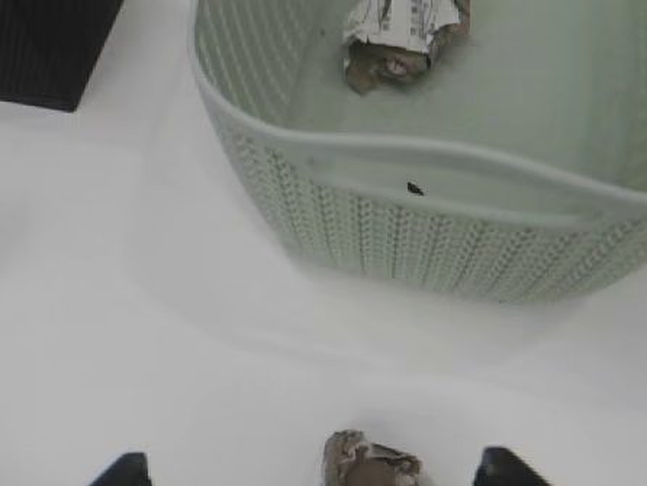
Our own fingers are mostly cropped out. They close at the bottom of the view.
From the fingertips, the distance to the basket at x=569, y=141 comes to 0.203 meters.
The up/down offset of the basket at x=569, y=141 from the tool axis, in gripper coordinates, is 0.022 meters up.
